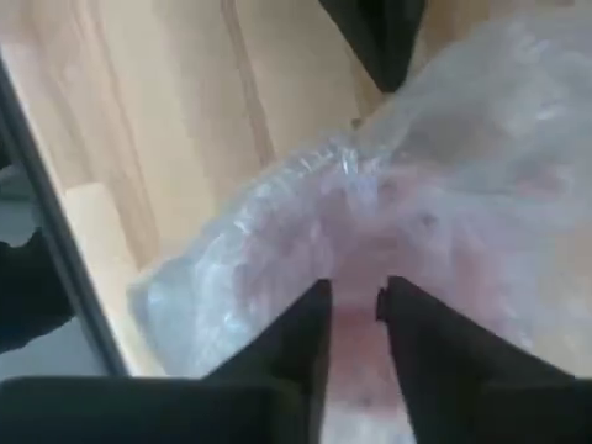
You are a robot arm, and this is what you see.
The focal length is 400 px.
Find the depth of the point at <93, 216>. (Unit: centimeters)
25.1 centimeters
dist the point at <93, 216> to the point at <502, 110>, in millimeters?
231 millimeters
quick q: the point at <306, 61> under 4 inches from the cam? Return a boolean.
false
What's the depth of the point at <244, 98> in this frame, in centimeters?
21.7 centimeters
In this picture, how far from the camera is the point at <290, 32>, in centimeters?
20.4 centimeters
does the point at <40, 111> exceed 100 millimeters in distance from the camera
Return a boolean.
true
